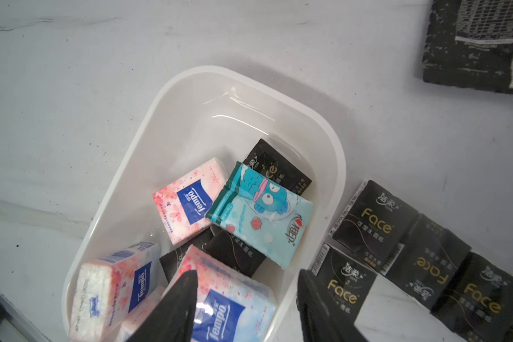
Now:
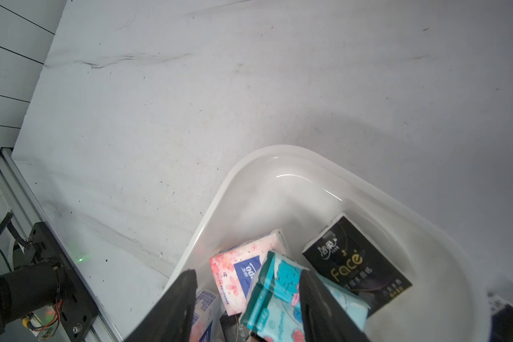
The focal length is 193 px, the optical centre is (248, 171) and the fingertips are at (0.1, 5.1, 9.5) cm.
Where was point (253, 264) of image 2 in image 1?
[195, 188]
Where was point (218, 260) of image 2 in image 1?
[161, 192]
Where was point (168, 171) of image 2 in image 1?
[98, 131]
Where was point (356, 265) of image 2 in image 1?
[272, 174]
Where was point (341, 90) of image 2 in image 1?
[254, 47]
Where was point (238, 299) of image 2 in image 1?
[182, 225]
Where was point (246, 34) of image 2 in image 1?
[175, 2]
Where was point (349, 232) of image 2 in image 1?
[266, 149]
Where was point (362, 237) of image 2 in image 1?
[275, 151]
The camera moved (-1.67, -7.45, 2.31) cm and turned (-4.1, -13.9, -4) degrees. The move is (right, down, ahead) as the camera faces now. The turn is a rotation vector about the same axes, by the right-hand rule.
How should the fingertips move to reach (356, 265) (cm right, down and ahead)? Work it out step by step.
In image 1: (272, 174)
Lens distortion: small
With the camera's turn undone = (272, 174) rotated by (4.1, 13.9, 4) degrees = (322, 163)
Shift in y = 163 - 265 = -102 px
Pixels from centre = 163 - 171 = -8 px
Depth = (focal length · move down - pixels from centre · move ahead) / shift = (193 · (-7.45) - (-8) · 2.31) / (-102) = (-1437.85 - (-18.48)) / (-102) = -1419.37 / (-102) = 13.9 cm
Right of the camera ≈ 7.8 cm
Down from the camera ≈ 6.3 cm
From the fingertips = (right, down, depth) - fingertips = (7.8, 6.3, 13.9) - (0.1, 5.1, 9.5) = (7.7, 1.2, 4.4) cm
Between the fingers? no
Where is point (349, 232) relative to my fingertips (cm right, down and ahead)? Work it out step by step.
In image 1: (266, 149)
Lens distortion: small
With the camera's turn undone = (266, 149) rotated by (4.1, 13.9, 4) degrees = (318, 136)
Shift in y = 136 - 232 = -96 px
Pixels from centre = 136 - 171 = -35 px
Depth = (focal length · move down - pixels from centre · move ahead) / shift = (193 · (-7.45) - (-35) · 2.31) / (-96) = (-1437.85 - (-80.85)) / (-96) = -1357 / (-96) = 14.1 cm
Right of the camera ≈ 7.4 cm
Down from the camera ≈ 4.2 cm
From the fingertips = (right, down, depth) - fingertips = (7.4, 4.2, 14.1) - (0.1, 5.1, 9.5) = (7.3, -0.9, 4.6) cm
Between the fingers? no
